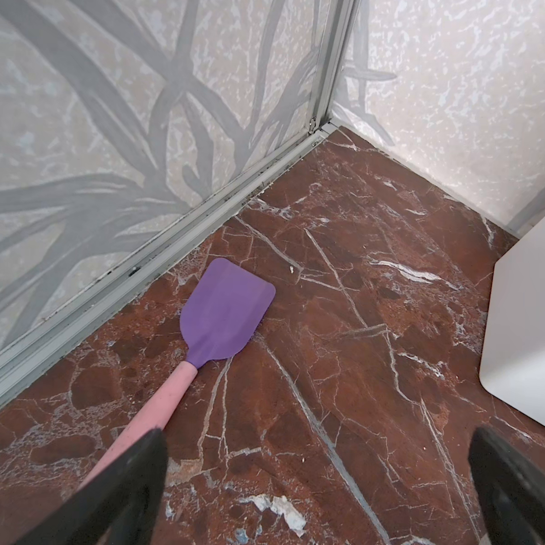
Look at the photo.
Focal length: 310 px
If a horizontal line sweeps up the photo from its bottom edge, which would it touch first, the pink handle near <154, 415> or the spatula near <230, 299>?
The pink handle

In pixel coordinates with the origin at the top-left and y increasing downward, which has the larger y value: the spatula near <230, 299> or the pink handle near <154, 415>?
The pink handle

